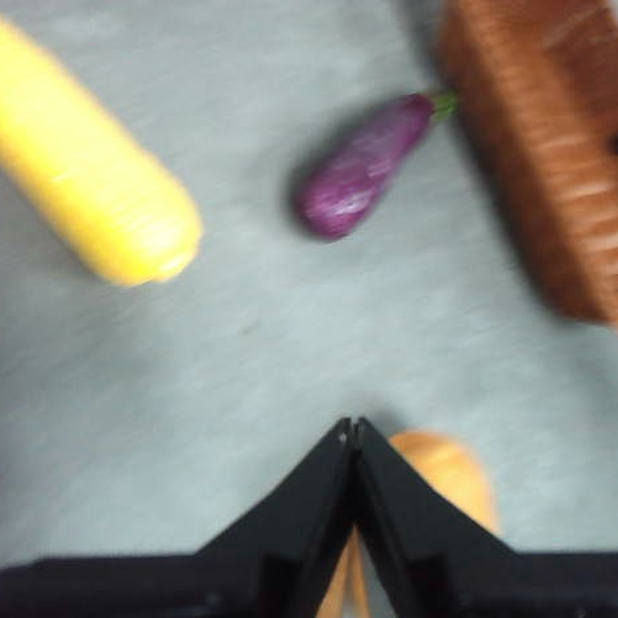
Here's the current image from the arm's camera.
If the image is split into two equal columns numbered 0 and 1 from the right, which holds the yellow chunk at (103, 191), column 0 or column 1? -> Column 1
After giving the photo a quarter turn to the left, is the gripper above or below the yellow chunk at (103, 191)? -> Above
